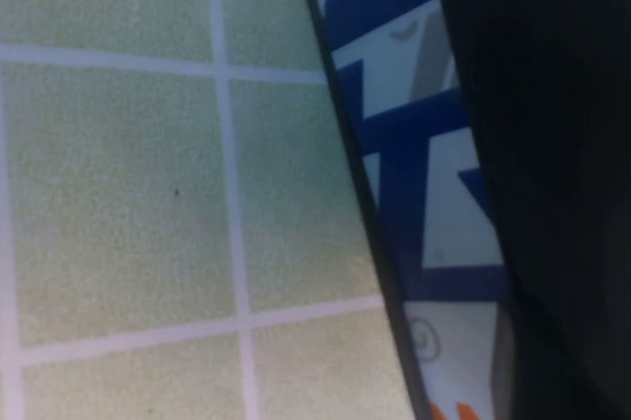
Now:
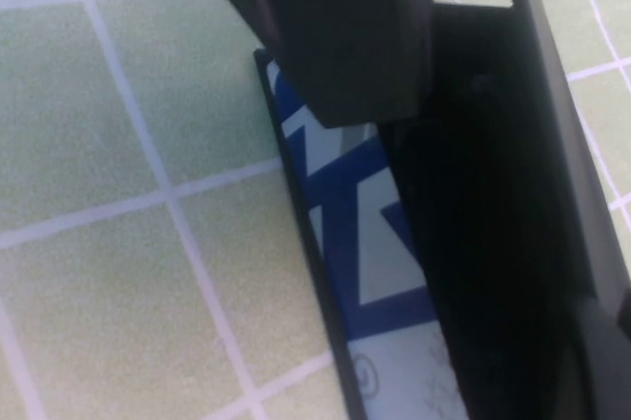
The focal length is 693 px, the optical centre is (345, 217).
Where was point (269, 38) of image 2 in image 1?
moved
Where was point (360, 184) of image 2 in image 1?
moved
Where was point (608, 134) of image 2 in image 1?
out of view
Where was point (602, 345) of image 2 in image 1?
on the gripper
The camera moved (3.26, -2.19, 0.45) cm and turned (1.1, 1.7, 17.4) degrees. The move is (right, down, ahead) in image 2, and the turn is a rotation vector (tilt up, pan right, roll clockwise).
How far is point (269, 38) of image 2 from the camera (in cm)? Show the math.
Same point in image 1: it moved, so can't triangulate
Depth by eye ≈ 10.9 cm
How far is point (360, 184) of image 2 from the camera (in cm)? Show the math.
Same point in image 1: it moved, so can't triangulate
Depth by eye ≈ 14.7 cm
